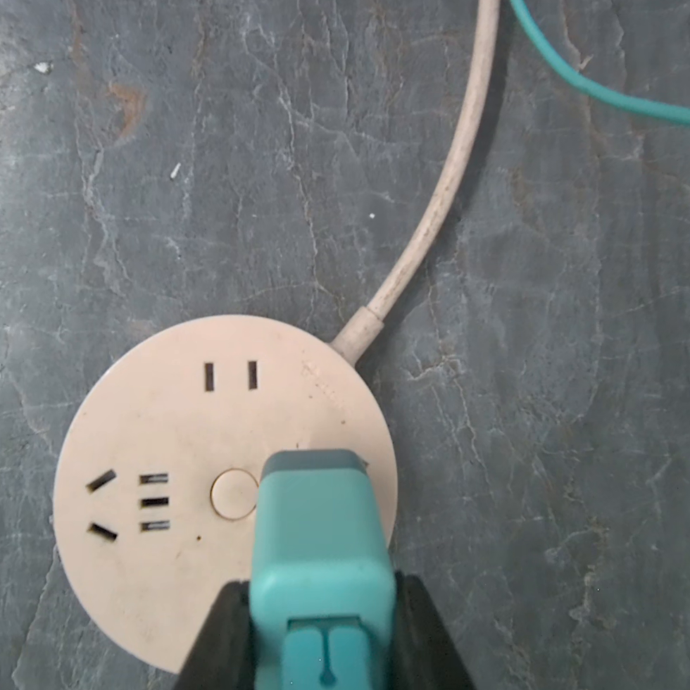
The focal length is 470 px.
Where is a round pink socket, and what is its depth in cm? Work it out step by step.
Pixel: (168, 439)
Edges: (63, 565), (364, 382)
Size in pixels = sqrt((364 - 63)^2 + (565 - 382)^2) = 352 px
True size: about 9.8 cm
Depth = focal length * true size / size in pixels = 470 * 9.8 / 352 = 13.1 cm
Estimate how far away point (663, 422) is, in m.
0.194
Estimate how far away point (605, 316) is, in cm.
19.1
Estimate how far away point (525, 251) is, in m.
0.185
